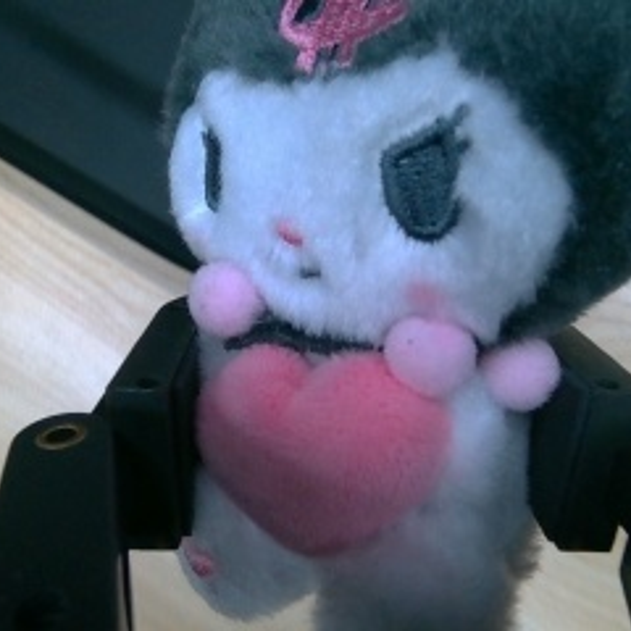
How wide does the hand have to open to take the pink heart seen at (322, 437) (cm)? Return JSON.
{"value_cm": 3}
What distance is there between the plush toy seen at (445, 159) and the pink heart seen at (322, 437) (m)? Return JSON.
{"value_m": 0.04}
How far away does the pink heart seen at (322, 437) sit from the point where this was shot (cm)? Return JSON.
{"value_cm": 7}
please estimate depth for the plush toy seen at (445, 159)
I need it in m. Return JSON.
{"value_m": 0.06}
